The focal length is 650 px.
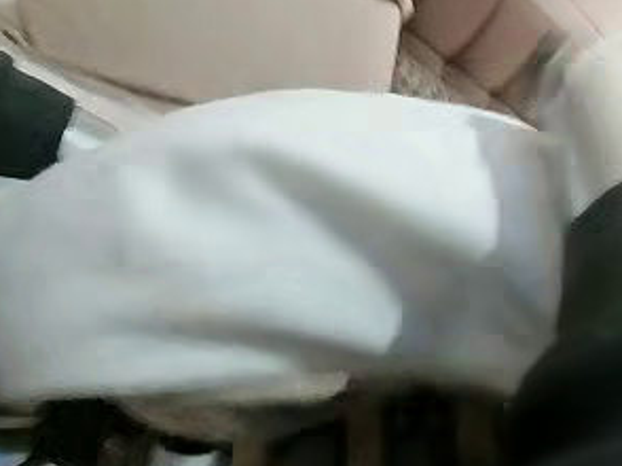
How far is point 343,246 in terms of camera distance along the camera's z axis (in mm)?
81

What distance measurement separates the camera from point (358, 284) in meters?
0.081

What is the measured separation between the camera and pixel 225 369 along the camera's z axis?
0.266 feet

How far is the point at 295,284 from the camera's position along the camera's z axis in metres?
0.080

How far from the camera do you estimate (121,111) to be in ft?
2.716

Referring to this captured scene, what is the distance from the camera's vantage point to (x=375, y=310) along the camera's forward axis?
8.0 centimetres

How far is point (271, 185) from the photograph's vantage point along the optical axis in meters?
0.084

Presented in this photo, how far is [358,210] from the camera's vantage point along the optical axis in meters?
0.081

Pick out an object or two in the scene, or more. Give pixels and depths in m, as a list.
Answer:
- white cloth [242, 234]: 0.082 m
